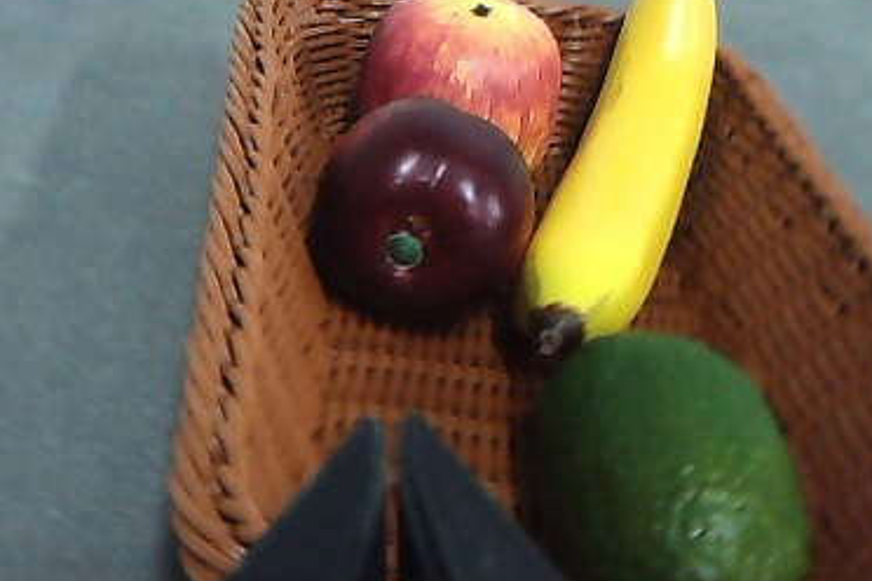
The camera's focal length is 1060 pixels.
the banana at (x=636, y=134) L/R of the gripper:
right
alignment offset from the gripper axis to the avocado at (x=666, y=479):
right 6 centimetres, down 6 centimetres
the brown wicker basket at (x=235, y=331) lateral offset from jaws:
left 3 centimetres
jaw tips to the banana at (x=636, y=134) forward along the tool axis:
23 centimetres
fingers to the avocado at (x=666, y=479) forward along the tool axis:
8 centimetres
the red apple at (x=462, y=59) left or right of hand:
right
fingertip approach distance the dark maroon round fruit at (x=423, y=207):
17 centimetres
